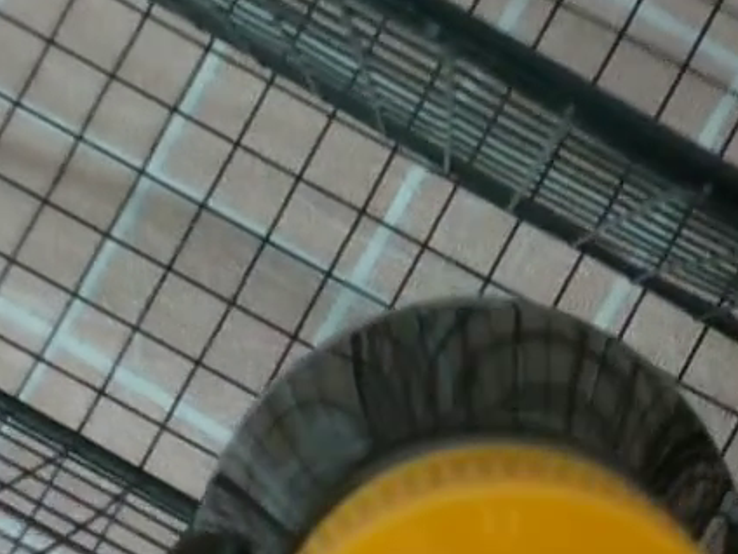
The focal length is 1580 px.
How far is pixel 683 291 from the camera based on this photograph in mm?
310

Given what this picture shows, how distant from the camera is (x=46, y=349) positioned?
1.097ft

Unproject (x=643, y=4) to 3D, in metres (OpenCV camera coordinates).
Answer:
(0.057, -0.057, 0.327)

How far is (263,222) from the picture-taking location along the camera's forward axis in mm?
330

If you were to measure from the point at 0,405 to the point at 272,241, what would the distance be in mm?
66

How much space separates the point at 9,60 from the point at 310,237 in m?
0.073

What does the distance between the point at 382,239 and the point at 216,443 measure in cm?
5.5

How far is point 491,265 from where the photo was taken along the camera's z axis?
0.328 meters

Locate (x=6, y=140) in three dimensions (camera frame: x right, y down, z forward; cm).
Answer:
(-7.6, -2.9, 33.3)

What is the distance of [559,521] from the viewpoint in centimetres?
9.7

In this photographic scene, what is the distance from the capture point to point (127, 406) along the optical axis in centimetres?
33.3

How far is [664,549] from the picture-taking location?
0.096m

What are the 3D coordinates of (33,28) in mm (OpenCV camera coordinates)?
(-70, -52, 332)

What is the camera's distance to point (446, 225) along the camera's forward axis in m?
0.329

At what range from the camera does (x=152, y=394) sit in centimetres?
33.3
